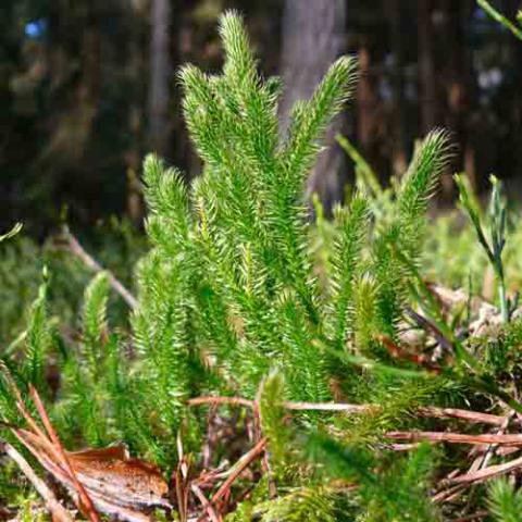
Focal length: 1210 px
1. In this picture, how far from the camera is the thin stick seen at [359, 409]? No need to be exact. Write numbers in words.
three hundred ten millimetres
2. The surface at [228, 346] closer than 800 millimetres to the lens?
yes
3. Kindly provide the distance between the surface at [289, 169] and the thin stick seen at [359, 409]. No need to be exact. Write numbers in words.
sixty-seven millimetres
